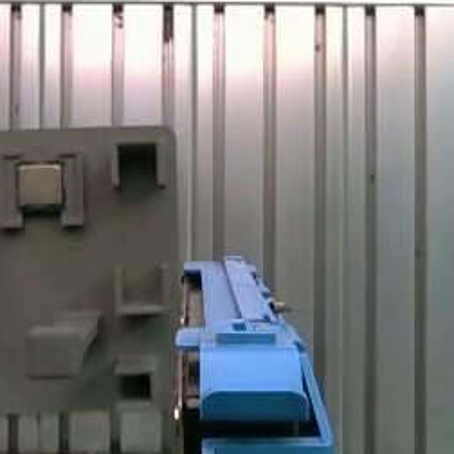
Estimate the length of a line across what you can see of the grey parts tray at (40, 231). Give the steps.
Actual span ≈ 21.5 cm
Opposite edges: (38, 132), (48, 411)
Span in pixels = sqrt((48 - 38)^2 + (411 - 132)^2) = 279 px
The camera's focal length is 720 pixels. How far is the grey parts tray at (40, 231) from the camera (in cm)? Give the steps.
Distance from the camera = focal length * actual span / span in pixels = 720 * 21.5 / 279 = 55.5 cm
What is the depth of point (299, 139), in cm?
56.5
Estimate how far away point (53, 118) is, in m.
0.561
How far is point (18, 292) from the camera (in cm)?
54.9
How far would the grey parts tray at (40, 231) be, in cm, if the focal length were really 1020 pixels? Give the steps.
Distance from the camera = focal length * actual span / span in pixels = 1020 * 21.5 / 279 = 78.6 cm
